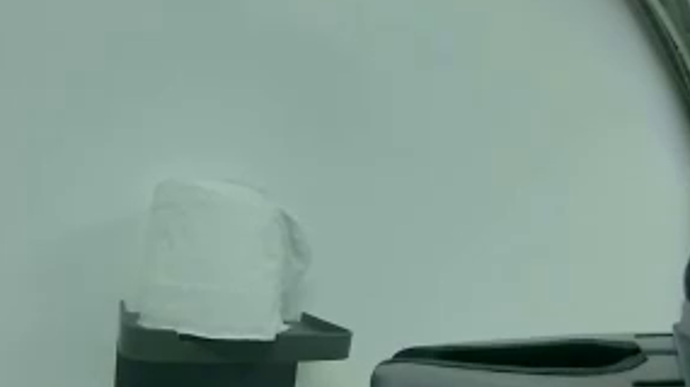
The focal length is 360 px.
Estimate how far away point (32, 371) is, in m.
0.242
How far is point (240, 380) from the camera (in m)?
0.318
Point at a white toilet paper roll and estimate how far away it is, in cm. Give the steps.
Location: (226, 262)
Opposite edges: (213, 338), (235, 184)
Span in pixels = √((235 − 213)² + (338 − 184)²) = 156 px
Physical span ≈ 9.6 cm
Depth = focal length × physical span / span in pixels = 360 × 9.6 / 156 = 22.2 cm
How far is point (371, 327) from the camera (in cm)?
39.5
